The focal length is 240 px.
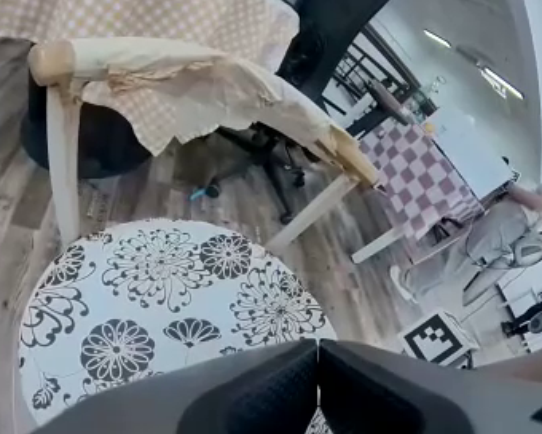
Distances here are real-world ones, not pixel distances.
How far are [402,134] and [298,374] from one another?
1.432m

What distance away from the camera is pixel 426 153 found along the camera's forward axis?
3.507 ft

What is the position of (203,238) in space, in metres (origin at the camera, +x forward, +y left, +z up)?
(0.381, 0.107, -0.034)

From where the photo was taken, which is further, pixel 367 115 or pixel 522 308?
pixel 522 308

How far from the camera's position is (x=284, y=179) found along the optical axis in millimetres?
1489

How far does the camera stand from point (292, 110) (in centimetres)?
27.1

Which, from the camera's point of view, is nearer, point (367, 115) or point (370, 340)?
point (367, 115)

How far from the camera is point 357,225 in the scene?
168.6 cm

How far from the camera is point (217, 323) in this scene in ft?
1.064

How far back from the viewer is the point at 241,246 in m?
0.415

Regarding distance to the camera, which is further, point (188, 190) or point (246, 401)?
point (188, 190)

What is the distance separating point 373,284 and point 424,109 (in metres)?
1.225

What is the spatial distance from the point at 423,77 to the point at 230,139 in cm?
521.8

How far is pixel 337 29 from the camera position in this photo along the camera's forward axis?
1.978ft

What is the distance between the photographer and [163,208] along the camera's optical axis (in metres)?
0.909

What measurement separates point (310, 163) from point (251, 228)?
94.6 centimetres

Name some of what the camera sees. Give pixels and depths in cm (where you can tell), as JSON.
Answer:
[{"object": "black office chair", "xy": [333, 0], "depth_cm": 60.8}, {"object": "wooden chair", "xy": [61, 152]}, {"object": "beige checked cloth", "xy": [208, 96], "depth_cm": 23.1}]

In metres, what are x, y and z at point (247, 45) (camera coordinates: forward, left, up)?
(0.460, 0.060, 0.366)
